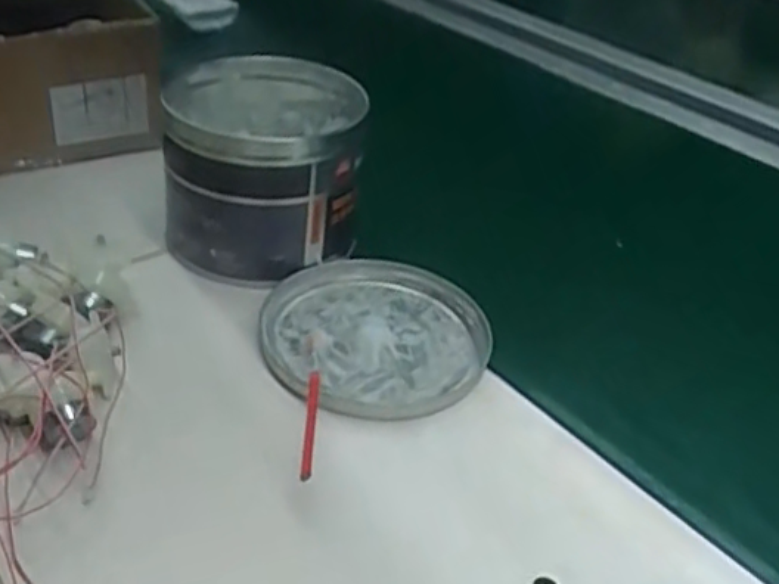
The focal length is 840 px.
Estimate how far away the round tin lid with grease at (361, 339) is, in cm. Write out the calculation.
Endpoints: (257, 339), (492, 339)
Actual size ~ 13.9 cm
Size in the image = 492 - 257 = 235 px
Depth = focal length * actual size / size in the image = 840 * 13.9 / 235 = 49.7 cm
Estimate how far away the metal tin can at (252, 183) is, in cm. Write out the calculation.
Endpoints: (265, 55), (265, 284)
Actual size ~ 15.3 cm
Size in the image = 284 - 55 = 229 px
Depth = focal length * actual size / size in the image = 840 * 15.3 / 229 = 56.1 cm
